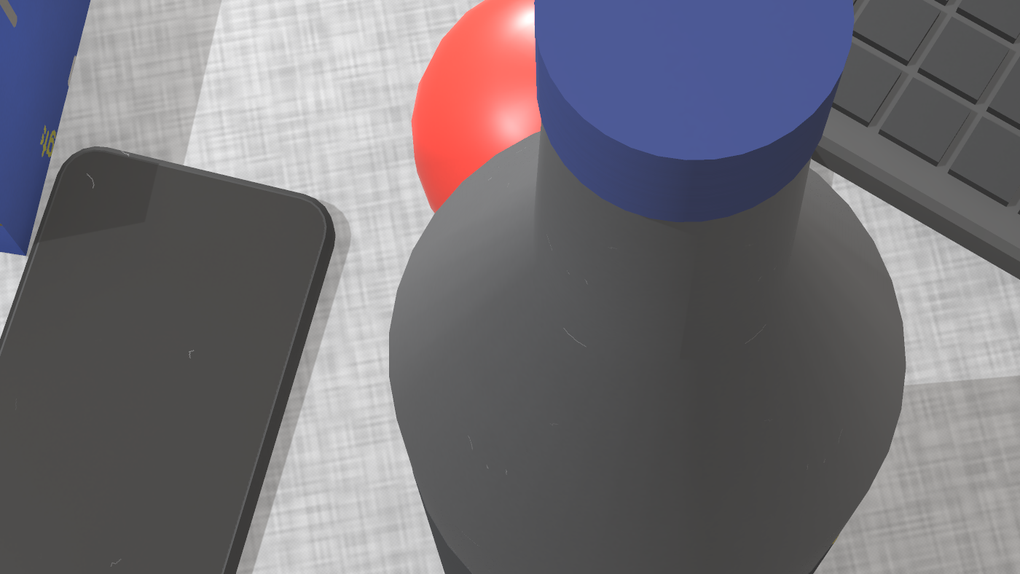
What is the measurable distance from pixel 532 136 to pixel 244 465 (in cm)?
19.5

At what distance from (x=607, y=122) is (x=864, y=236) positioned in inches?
4.68

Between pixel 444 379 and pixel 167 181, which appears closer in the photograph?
pixel 444 379

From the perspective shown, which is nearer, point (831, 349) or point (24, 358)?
point (831, 349)

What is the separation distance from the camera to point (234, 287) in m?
0.494

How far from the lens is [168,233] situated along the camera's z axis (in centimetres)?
49.9

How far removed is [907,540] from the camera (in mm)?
480

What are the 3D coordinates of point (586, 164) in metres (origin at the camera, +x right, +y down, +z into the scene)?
(0.007, -0.012, 0.200)

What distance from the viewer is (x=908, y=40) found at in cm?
50.0

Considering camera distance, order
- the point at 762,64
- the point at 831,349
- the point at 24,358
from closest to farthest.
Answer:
the point at 762,64 → the point at 831,349 → the point at 24,358

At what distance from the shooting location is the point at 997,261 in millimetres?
495

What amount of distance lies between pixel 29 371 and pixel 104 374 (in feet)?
0.059

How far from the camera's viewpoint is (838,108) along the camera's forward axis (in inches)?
19.57

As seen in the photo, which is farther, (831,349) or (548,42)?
(831,349)

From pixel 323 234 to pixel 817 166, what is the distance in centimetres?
12.3

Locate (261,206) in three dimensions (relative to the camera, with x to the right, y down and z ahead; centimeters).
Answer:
(-6.0, -2.0, 50.1)

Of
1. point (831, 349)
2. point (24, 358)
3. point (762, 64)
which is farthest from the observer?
point (24, 358)

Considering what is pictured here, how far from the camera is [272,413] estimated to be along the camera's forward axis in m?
0.485

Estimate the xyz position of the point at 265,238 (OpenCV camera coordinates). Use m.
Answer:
(-0.059, -0.012, 0.498)

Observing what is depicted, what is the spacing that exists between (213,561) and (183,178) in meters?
0.095

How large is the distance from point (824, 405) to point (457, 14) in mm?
270

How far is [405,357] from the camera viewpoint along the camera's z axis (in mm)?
296

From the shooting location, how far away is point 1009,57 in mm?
502
